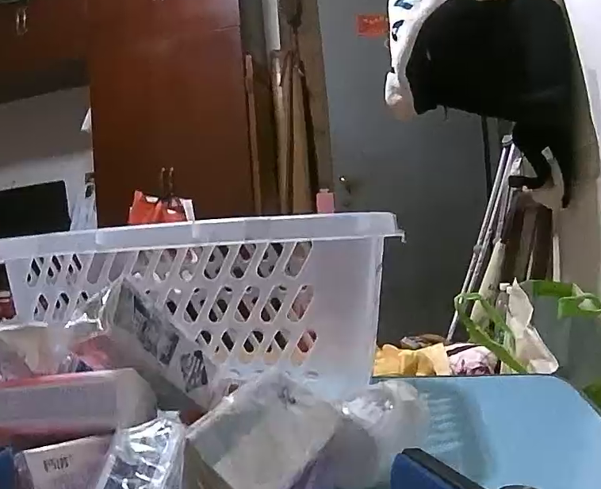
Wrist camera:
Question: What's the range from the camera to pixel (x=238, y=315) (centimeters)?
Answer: 35.1 cm

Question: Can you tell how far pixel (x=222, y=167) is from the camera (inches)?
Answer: 104.3 in

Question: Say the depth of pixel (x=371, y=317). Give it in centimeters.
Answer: 35.8 cm

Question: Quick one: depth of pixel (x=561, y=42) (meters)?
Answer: 1.328 m

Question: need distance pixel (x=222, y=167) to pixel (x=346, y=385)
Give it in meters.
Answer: 2.363 m

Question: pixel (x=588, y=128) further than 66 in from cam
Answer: no

